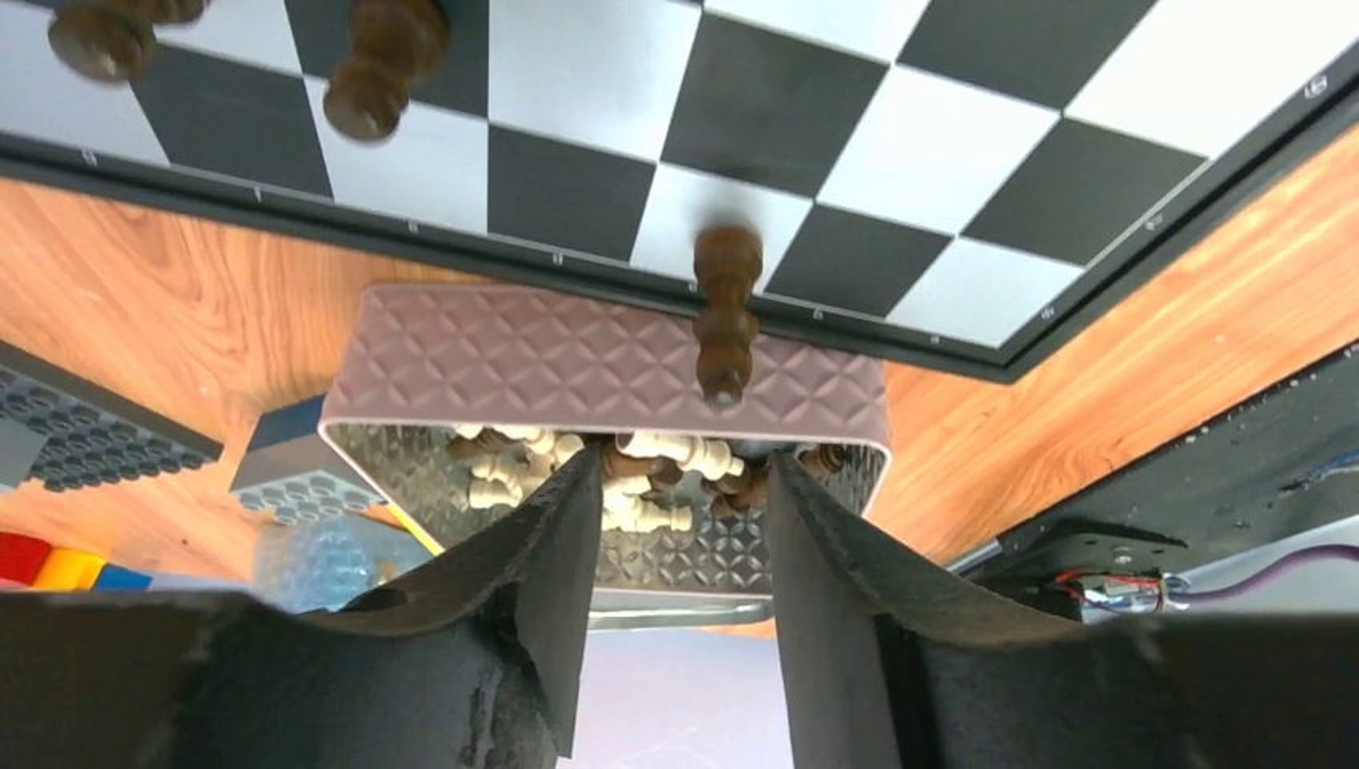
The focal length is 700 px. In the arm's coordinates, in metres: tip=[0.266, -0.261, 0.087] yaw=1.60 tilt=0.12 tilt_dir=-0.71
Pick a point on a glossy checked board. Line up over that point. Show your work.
Glossy checked board: pixel (970, 152)
Going straight down, the gripper lands at: (704, 282)
Offset right in the picture ~ 0.053 m
Offset up in the picture ~ 0.045 m
Picture right, in the arm's axes = (cos(yaw), sin(yaw)) = (cos(1.60), sin(1.60)) = (-0.029, 1.000)
Picture up, in the arm's axes = (-sin(yaw), cos(yaw)) = (-1.000, -0.029)
Move = offset right * picture right + offset up * picture up = 0.053 * (-0.029, 1.000) + 0.045 * (-1.000, -0.029) = (-0.047, 0.052) m
Target = tip + move = (0.266, -0.261) + (-0.047, 0.052) = (0.219, -0.209) m
Distance to move = sqrt((-0.047)**2 + 0.052**2) = 0.070 m
Lined up to begin with (within 0.02 m)? 0.070 >= 0.02, so no
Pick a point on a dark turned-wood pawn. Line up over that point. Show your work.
Dark turned-wood pawn: pixel (728, 260)
Going straight down, the gripper lands at: (704, 282)
Offset right in the picture ~ 0.006 m
Offset up in the picture ~ 0.017 m
Picture right, in the arm's axes = (cos(yaw), sin(yaw)) = (cos(1.60), sin(1.60)) = (-0.029, 1.000)
Picture up, in the arm's axes = (-sin(yaw), cos(yaw)) = (-1.000, -0.029)
Move = offset right * picture right + offset up * picture up = 0.006 * (-0.029, 1.000) + 0.017 * (-1.000, -0.029) = (-0.017, 0.006) m
Target = tip + move = (0.266, -0.261) + (-0.017, 0.006) = (0.249, -0.255) m
Distance to move = sqrt((-0.017)**2 + 0.006**2) = 0.018 m
Lined up to begin with (within 0.02 m)? 0.018 < 0.02, so yes
